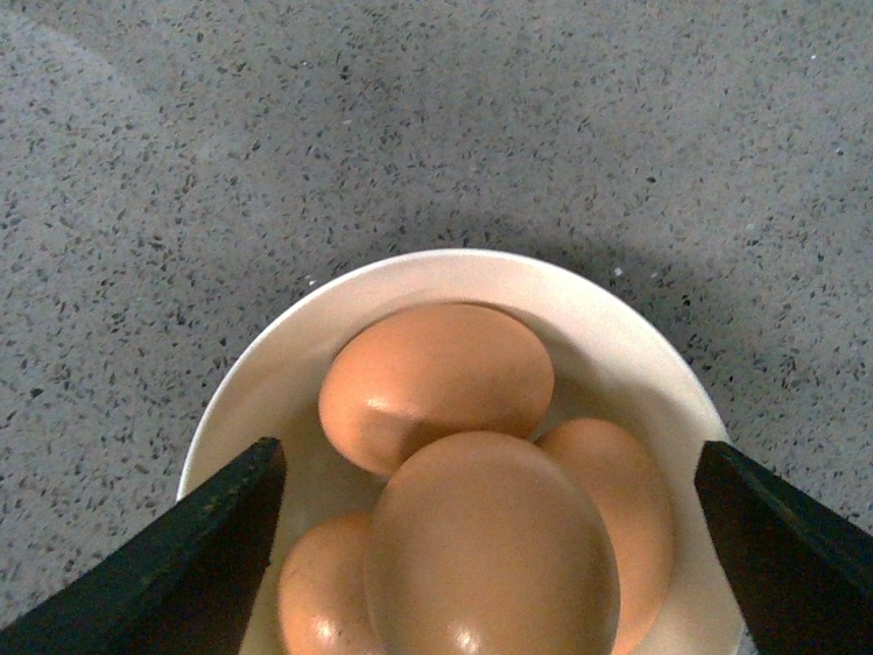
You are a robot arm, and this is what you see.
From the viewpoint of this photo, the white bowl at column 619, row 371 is 5 inches away.
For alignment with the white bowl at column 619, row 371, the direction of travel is right.
